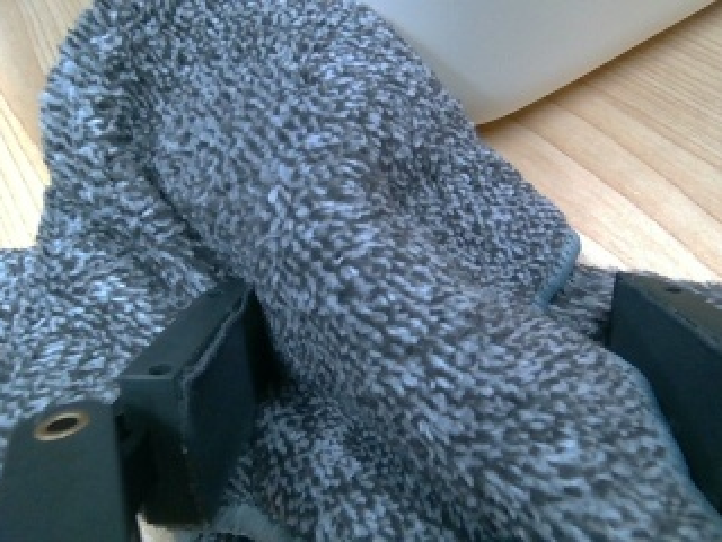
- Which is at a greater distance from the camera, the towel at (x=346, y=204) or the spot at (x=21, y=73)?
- the spot at (x=21, y=73)
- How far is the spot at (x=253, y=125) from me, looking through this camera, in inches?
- 3.2 inches
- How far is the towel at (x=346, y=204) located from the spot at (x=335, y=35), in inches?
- 1.5 inches
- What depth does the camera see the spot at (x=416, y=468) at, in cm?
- 6.2 centimetres
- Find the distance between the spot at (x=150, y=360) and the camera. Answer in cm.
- 6.4 centimetres
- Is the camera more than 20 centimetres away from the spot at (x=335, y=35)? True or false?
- false
